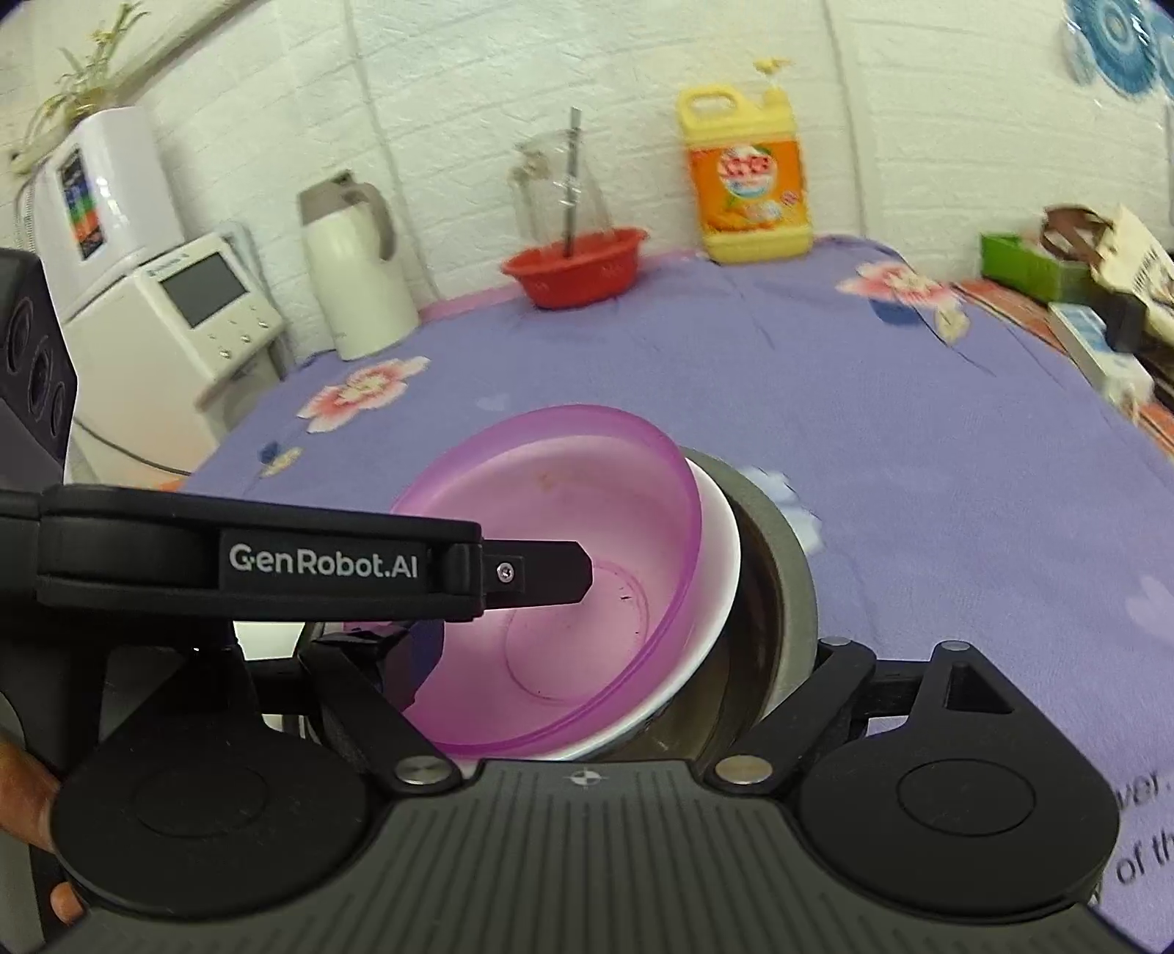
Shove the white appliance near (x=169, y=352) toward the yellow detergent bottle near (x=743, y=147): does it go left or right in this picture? right
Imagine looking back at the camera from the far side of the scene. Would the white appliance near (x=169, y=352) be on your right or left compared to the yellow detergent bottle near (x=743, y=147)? right
